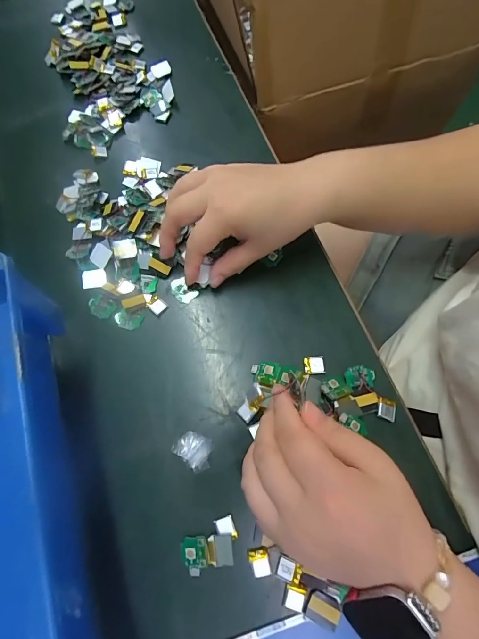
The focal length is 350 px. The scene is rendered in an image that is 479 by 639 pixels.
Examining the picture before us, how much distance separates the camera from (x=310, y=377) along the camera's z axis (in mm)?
302

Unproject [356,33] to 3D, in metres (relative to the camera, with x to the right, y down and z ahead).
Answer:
(0.144, -0.354, 0.448)

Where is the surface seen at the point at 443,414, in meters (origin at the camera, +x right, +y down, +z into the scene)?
(0.179, 0.084, 0.316)

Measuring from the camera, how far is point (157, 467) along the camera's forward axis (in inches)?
10.98

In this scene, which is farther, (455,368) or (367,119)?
(367,119)

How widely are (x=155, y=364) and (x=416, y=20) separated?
52.9 cm

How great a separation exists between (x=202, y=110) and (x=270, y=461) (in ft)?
1.305

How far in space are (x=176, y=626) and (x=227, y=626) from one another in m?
0.037

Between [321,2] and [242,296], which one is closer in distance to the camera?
[242,296]

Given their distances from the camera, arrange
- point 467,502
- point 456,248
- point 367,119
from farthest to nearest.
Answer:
point 367,119
point 456,248
point 467,502

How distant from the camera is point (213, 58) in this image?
1.444 ft

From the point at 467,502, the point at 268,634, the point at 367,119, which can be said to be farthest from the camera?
the point at 367,119

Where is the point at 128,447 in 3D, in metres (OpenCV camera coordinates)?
(-0.090, 0.104, 0.279)

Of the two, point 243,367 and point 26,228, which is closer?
point 243,367

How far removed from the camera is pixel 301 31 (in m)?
0.418

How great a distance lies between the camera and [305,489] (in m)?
0.197

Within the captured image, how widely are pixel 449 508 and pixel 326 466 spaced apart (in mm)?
161

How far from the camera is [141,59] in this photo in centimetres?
43.8

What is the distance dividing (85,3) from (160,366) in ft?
1.693

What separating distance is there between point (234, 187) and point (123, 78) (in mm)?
265

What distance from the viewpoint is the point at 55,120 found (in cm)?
40.8

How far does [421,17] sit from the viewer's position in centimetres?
45.4

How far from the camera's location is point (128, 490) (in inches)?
10.61
